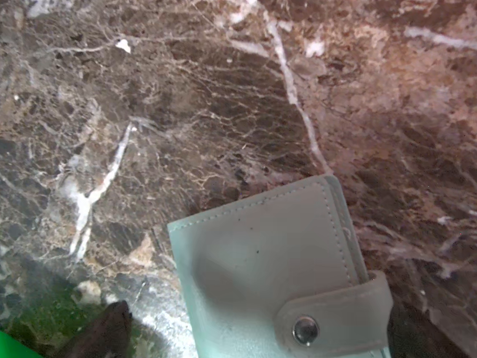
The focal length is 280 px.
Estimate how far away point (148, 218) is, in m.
0.143
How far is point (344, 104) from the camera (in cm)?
13.2
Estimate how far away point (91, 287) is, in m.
0.145
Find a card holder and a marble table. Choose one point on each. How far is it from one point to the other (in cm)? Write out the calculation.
Card holder: at (271, 278), depth: about 11.9 cm
Marble table: at (250, 69), depth: about 14.0 cm
Gap across the image: about 8.9 cm
Depth gap = 14.0 - 11.9 = 2.1 cm
Straight-line distance = sqrt(gap across the image^2 + depth gap^2) = sqrt(8.9^2 + 2.1^2) = 9.1 cm
